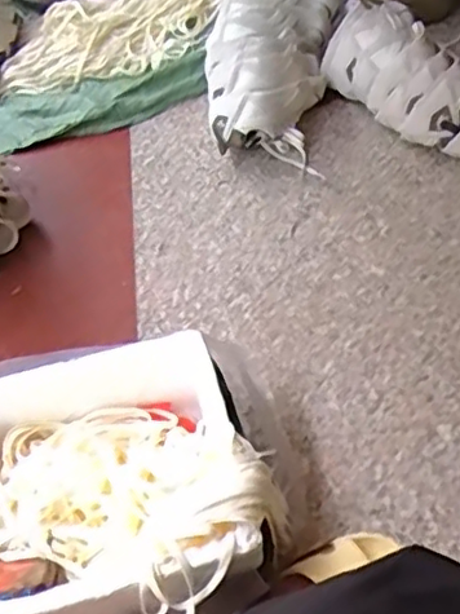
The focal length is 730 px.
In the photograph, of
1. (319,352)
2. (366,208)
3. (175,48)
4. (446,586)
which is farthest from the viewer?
(175,48)

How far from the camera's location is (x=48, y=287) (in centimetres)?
109.1

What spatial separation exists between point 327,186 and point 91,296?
0.411 meters

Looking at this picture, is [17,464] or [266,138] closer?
[17,464]

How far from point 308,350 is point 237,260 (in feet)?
0.609

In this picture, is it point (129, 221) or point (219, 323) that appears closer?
point (219, 323)

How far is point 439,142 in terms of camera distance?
3.742 ft

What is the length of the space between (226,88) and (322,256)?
1.018 feet

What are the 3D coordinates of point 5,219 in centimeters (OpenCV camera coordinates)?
(-35.8, -14.0, 115.6)

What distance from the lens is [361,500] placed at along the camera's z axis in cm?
87.3

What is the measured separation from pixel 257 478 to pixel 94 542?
0.583 feet

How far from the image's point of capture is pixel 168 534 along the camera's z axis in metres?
0.701

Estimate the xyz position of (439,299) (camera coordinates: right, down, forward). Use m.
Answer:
(0.294, -0.012, 1.024)

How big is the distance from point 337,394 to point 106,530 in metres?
0.349

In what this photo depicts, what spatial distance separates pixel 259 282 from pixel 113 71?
1.827 ft

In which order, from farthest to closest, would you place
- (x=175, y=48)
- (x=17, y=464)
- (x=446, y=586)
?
(x=175, y=48) > (x=17, y=464) > (x=446, y=586)

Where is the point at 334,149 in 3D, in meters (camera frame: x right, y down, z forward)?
(0.175, -0.265, 1.206)

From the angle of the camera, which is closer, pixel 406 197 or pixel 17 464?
pixel 17 464

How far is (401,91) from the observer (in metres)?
1.114

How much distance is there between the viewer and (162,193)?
1.177 meters

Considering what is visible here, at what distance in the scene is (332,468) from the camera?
2.937ft

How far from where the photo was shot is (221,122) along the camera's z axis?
1.132 meters

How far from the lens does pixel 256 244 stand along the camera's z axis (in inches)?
43.38
